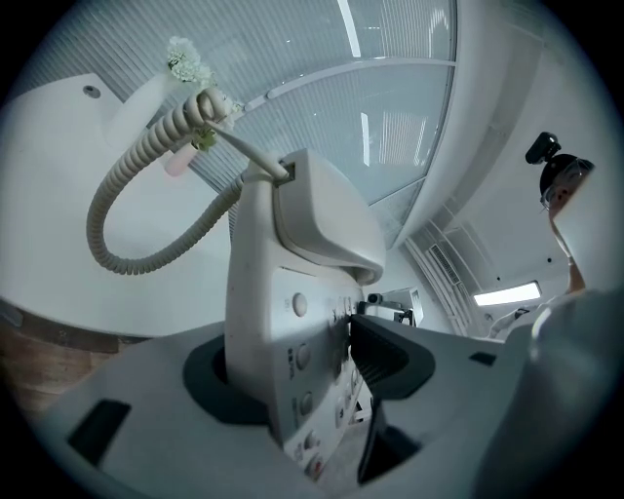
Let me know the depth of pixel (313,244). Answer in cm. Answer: Roughly 7.2 cm.
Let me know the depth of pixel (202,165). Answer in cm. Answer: Roughly 49.1 cm.
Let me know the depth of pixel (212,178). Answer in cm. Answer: Roughly 56.2 cm.
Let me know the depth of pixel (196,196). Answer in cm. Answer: Roughly 42.3 cm.
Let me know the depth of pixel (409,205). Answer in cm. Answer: Roughly 172.7 cm.
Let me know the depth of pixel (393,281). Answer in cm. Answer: Roughly 332.7 cm.
